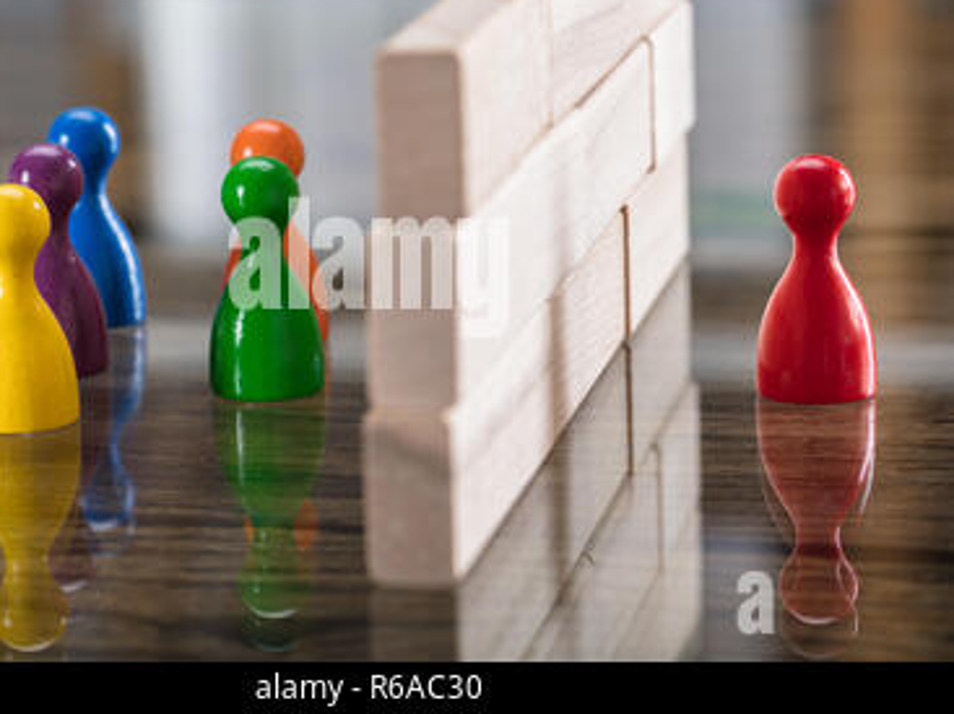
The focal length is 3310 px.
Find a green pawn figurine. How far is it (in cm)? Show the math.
Position in the image: (263, 297)
Edge pixels: (258, 159), (269, 401)
Size in the image = √((269 − 258)² + (401 − 159)²) = 242 px
Real size ≈ 2.6 cm
Depth = focal length × real size ÷ size in the image = 3310 × 2.6 ÷ 242 = 35.6 cm
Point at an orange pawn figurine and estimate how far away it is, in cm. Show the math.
Position in the image: (292, 240)
Edge pixels: (261, 120), (326, 341)
Size in the image = √((326 − 261)² + (341 − 120)²) = 230 px
Real size ≈ 2.6 cm
Depth = focal length × real size ÷ size in the image = 3310 × 2.6 ÷ 230 = 37.4 cm
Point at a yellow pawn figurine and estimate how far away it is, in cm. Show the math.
Position in the image: (14, 325)
Edge pixels: (6, 185), (19, 432)
Size in the image = √((19 − 6)² + (432 − 185)²) = 247 px
Real size ≈ 2.6 cm
Depth = focal length × real size ÷ size in the image = 3310 × 2.6 ÷ 247 = 34.8 cm
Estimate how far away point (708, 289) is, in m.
0.39
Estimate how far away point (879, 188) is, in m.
0.45
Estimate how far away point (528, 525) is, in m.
0.31
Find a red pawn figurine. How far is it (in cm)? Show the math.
Position in the image: (814, 297)
Edge pixels: (814, 157), (817, 403)
Size in the image = √((817 − 814)² + (403 − 157)²) = 246 px
Real size ≈ 2.6 cm
Depth = focal length × real size ÷ size in the image = 3310 × 2.6 ÷ 246 = 35.0 cm
